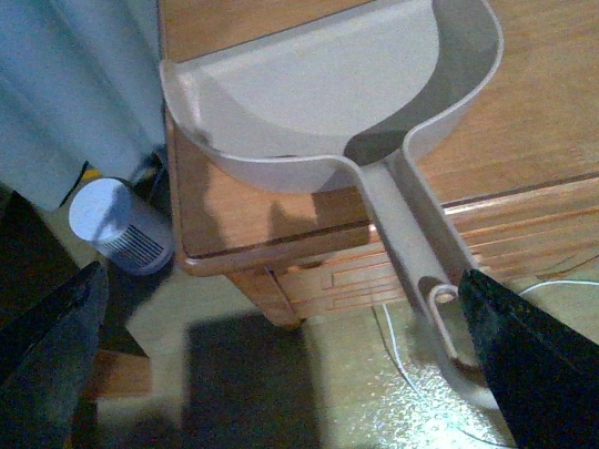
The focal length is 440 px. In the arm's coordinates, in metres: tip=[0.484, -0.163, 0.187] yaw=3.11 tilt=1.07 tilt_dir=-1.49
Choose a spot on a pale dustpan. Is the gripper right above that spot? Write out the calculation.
Pale dustpan: pixel (333, 83)
Spot straight below the gripper: (320, 425)
Offset right in the image ≈ 0.031 m
Offset up in the image ≈ 0.210 m
Image right, in the arm's axes = (cos(yaw), sin(yaw)) = (cos(3.11), sin(3.11)) = (-1.000, 0.032)
Image up, in the arm's axes = (-sin(yaw), cos(yaw)) = (-0.032, -1.000)
Move = offset right × image right + offset up × image up = 0.031 × (-1.000, 0.032) + 0.210 × (-0.032, -1.000) = (-0.038, -0.209) m
Target = tip + move = (0.484, -0.163) + (-0.038, -0.209) = (0.446, -0.372) m
Distance to move = √((-0.038)² + (-0.209)²) = 0.212 m
Lined up (within 0.02 m)? 0.212 ≥ 0.02, so no
